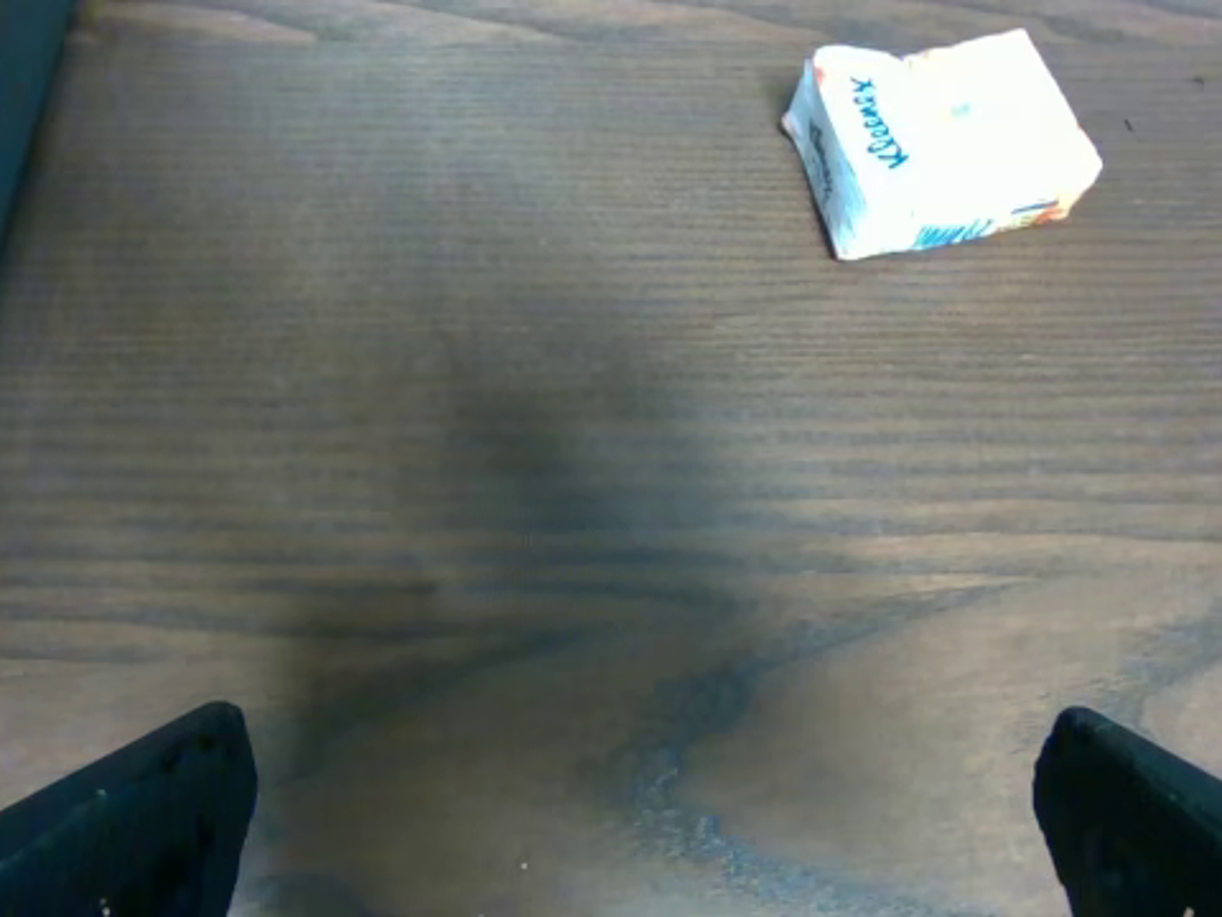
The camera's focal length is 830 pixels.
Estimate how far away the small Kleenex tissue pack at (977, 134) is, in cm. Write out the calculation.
Physical span ≈ 7.3 cm
Edges: (800, 158), (1077, 121)
Span in the image = √((1077 − 800)² + (158 − 121)²) = 279 px
Distance from the camera = focal length × physical span ÷ span in the image = 830 × 7.3 ÷ 279 = 21.7 cm
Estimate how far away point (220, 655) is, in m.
0.17
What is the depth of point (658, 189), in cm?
22.9
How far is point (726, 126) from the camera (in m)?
0.24
